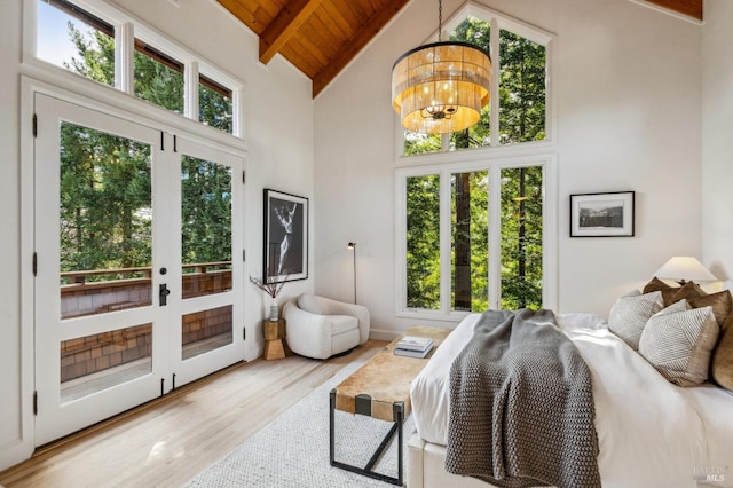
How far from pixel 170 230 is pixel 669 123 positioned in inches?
192

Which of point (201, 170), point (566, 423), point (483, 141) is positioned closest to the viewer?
point (566, 423)

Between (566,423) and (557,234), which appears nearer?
(566,423)

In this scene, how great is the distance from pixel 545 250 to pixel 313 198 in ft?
10.3

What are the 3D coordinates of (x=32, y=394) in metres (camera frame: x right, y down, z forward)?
(-2.10, 0.95, 2.17)

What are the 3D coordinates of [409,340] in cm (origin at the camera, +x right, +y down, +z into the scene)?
(35, 79, 280)

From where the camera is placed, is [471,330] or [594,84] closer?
[471,330]

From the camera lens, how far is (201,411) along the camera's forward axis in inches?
107

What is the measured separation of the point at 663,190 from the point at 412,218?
2639mm

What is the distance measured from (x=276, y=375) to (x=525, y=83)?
4.33 meters

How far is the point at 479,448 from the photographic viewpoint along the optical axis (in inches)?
59.8

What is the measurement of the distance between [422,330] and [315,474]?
163 centimetres

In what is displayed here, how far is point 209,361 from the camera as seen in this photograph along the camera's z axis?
134 inches

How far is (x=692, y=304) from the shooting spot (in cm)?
199

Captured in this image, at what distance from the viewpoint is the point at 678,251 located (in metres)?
3.43

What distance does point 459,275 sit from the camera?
438cm

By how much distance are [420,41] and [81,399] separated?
199 inches

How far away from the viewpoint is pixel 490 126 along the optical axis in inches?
165

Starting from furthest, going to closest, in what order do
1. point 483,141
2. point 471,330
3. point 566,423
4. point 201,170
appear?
point 483,141 > point 201,170 > point 471,330 > point 566,423

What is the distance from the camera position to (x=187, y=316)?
3.22 meters

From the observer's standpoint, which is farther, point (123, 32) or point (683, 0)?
point (683, 0)

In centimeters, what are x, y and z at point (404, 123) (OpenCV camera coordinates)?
(28, -88, 252)

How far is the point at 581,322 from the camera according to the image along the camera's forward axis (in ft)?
8.71
